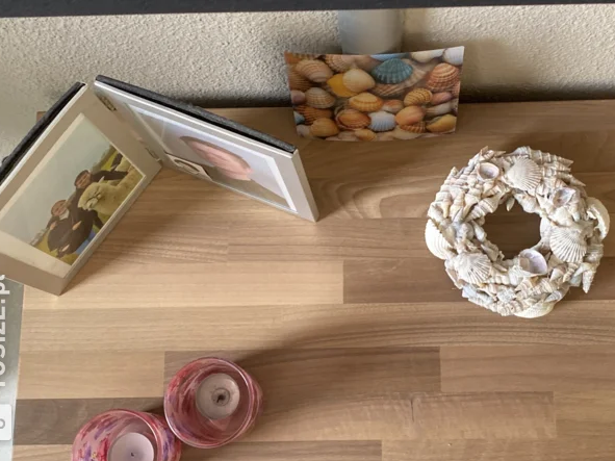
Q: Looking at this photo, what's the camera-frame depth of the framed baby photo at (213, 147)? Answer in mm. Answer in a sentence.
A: The camera sees the framed baby photo at (213, 147) at a depth of 836 mm.
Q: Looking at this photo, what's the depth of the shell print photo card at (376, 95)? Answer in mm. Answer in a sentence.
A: The camera sees the shell print photo card at (376, 95) at a depth of 886 mm.
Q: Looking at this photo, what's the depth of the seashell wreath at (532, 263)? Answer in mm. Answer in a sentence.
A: The camera sees the seashell wreath at (532, 263) at a depth of 889 mm.
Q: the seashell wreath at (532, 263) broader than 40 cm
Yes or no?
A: no
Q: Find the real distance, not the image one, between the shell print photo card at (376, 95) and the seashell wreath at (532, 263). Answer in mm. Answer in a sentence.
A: As the crow flies, the shell print photo card at (376, 95) to the seashell wreath at (532, 263) is 199 mm.
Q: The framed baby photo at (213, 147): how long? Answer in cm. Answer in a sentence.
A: The physical length of the framed baby photo at (213, 147) comes to roughly 20.4 cm.
